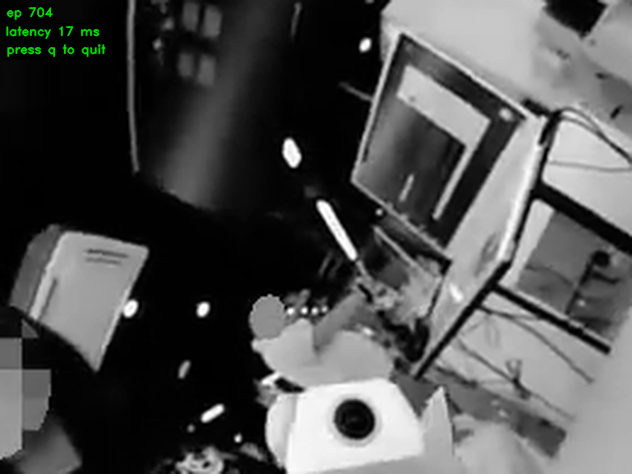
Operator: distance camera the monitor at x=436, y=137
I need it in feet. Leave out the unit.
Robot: 2.5
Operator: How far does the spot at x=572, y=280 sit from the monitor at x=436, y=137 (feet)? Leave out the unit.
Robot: 6.2
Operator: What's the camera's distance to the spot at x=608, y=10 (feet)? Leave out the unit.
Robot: 9.3
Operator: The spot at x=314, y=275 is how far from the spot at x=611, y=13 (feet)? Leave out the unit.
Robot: 11.1
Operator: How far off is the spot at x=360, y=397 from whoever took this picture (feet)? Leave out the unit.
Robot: 0.9
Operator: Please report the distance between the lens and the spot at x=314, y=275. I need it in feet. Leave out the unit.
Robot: 15.9
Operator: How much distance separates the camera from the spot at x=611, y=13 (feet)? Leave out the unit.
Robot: 9.4
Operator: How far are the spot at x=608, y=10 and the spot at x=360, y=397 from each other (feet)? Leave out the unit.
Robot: 11.7
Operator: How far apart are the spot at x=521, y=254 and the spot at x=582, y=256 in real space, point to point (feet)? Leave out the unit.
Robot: 2.1
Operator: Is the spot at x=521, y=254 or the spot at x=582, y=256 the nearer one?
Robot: spot at x=521, y=254
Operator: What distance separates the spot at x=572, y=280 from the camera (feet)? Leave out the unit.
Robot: 7.5
